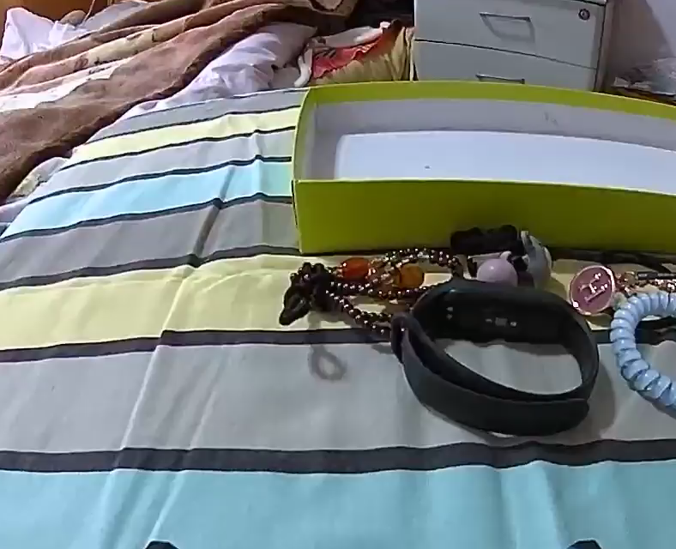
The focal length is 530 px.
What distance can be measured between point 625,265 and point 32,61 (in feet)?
5.200

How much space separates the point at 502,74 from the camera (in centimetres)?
102.3

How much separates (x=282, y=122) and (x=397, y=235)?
0.190m

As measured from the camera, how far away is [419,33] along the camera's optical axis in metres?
1.055

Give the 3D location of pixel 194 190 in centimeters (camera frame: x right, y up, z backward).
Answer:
(-8.1, 5.0, -29.2)

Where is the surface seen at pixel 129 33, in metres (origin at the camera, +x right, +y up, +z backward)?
(-0.526, 0.645, -1.186)

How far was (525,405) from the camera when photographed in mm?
136

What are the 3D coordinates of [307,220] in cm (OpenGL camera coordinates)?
(-1.2, 2.2, -21.4)

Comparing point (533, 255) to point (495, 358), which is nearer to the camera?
point (495, 358)

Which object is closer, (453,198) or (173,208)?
(453,198)

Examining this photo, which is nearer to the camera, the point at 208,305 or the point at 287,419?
the point at 287,419

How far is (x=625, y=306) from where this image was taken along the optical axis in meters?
0.171

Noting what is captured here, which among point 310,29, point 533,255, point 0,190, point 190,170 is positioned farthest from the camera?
point 310,29

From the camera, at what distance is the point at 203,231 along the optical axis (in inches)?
9.82

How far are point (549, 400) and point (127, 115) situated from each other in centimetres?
63.4

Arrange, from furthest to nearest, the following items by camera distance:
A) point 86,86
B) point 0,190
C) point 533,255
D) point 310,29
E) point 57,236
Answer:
point 310,29
point 86,86
point 0,190
point 57,236
point 533,255

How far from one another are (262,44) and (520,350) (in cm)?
81.0

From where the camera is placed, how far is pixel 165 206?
27.9 centimetres

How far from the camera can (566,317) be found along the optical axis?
16.6 centimetres

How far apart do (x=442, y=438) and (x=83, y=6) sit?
233.6cm

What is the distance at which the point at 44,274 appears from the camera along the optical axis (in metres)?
0.239

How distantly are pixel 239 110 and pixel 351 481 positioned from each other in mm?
344

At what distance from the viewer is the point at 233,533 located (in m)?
0.124
